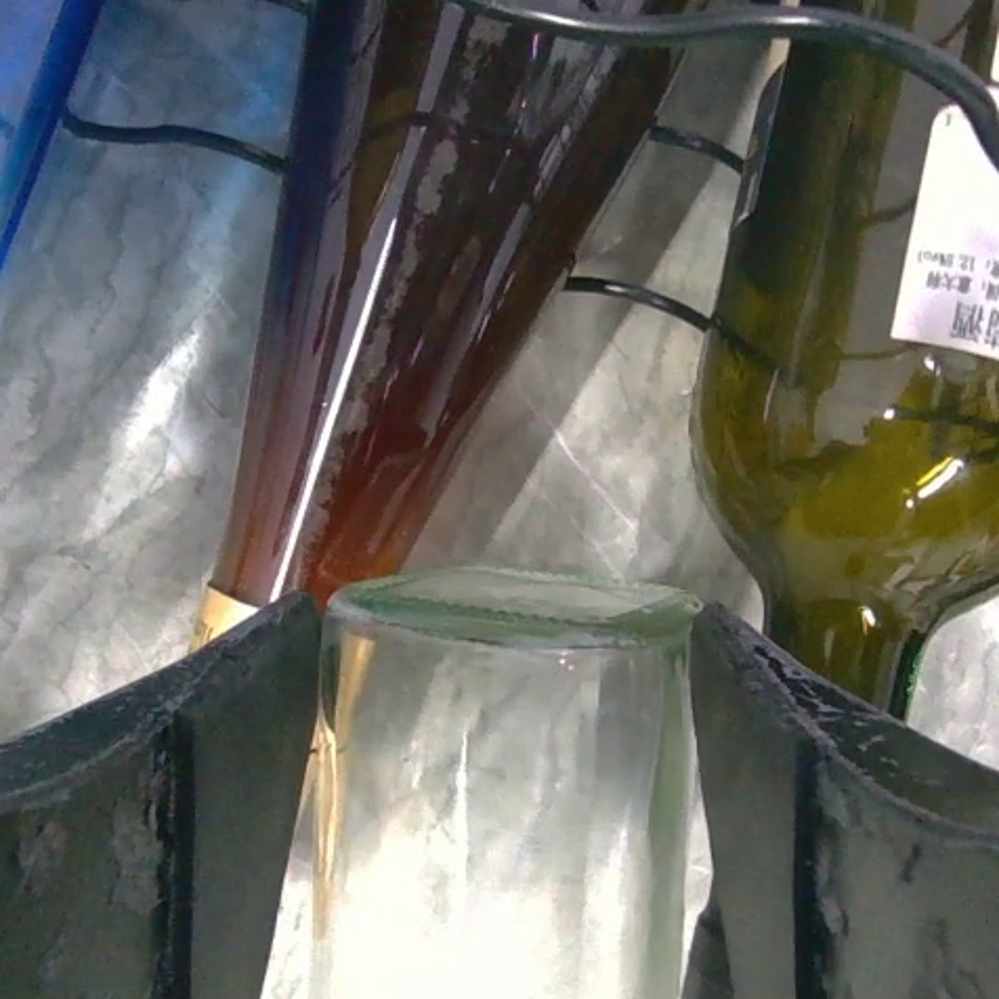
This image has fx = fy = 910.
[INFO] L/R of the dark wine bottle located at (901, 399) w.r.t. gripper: Right.
